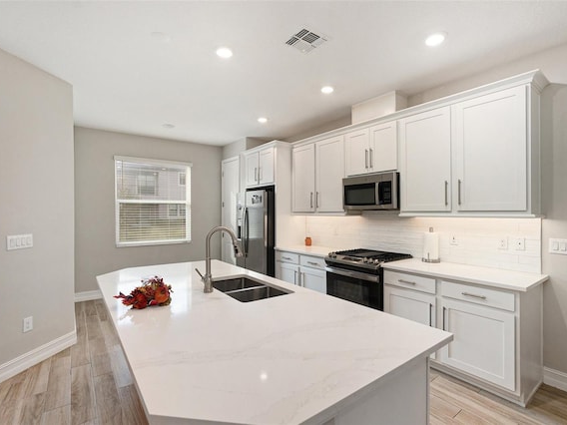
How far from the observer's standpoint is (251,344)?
1171mm

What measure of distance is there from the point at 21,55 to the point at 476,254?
435 centimetres

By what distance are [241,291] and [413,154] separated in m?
2.08

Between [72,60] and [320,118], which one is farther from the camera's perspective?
[320,118]

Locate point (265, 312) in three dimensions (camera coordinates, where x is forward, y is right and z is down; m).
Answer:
(1.52, -0.09, 0.50)

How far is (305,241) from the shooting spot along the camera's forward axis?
451 cm

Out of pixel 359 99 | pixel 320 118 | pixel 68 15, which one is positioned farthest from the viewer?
pixel 320 118

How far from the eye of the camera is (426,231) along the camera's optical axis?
3135mm

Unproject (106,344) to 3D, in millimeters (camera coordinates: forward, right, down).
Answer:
(3243, -1855, 1386)

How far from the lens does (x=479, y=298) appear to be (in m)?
2.28

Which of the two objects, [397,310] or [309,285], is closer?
[397,310]

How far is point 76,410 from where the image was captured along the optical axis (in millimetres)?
2185

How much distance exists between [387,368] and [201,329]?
0.77 m

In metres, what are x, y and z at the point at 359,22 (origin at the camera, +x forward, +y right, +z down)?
(2.09, 0.53, -1.31)

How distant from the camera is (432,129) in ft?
9.15

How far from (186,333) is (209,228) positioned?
476 centimetres

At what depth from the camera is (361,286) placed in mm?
3022

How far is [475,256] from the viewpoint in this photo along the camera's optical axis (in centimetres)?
277

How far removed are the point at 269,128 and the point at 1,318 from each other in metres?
3.68

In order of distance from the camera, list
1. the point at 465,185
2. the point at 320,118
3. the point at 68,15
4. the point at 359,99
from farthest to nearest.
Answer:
the point at 320,118 → the point at 359,99 → the point at 465,185 → the point at 68,15

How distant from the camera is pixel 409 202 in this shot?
9.81 ft

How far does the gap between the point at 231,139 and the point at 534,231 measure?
14.5 feet
